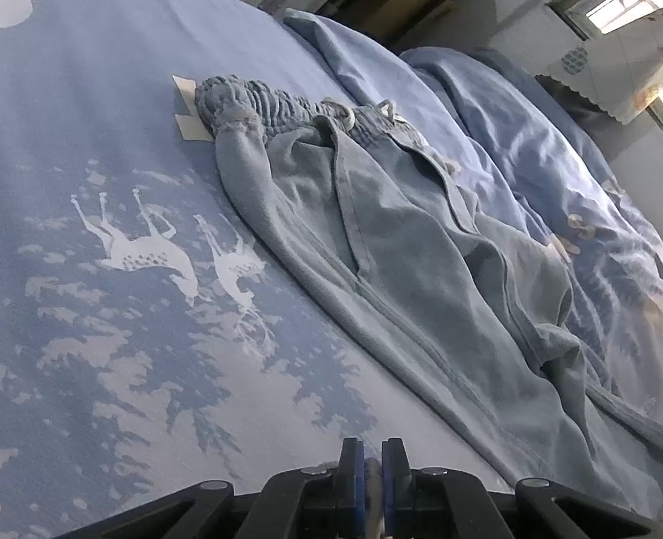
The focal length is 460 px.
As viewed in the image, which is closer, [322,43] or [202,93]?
[202,93]

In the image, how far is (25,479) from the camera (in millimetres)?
102

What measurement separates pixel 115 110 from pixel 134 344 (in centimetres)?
14.9

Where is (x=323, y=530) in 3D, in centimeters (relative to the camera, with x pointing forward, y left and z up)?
(8.3, 0.2, -5.2)

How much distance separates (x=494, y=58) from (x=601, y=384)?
0.903m

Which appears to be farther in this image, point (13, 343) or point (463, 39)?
point (463, 39)

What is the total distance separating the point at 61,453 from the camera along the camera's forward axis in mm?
115

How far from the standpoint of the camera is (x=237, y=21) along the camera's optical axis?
47.4 cm

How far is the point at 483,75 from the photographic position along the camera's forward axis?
0.935 m

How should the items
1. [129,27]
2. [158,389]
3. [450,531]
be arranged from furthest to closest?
[129,27] > [158,389] > [450,531]

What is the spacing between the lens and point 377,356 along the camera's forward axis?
261 mm

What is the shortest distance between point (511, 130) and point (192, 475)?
0.901 meters

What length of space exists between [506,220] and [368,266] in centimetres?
45.9

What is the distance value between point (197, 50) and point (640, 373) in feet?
2.625

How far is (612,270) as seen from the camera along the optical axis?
74.8 cm

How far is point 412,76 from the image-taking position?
2.558 feet

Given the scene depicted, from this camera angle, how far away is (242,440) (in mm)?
165

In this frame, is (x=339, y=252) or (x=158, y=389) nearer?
(x=158, y=389)

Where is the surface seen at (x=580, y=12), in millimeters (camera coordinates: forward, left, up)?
(1146, -741, 845)

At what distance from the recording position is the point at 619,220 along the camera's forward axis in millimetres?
836

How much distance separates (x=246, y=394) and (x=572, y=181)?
0.862m

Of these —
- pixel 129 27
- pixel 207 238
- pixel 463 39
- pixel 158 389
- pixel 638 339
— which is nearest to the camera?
pixel 158 389

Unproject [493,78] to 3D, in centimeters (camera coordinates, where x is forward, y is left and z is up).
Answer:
(93.9, -34.9, 44.0)
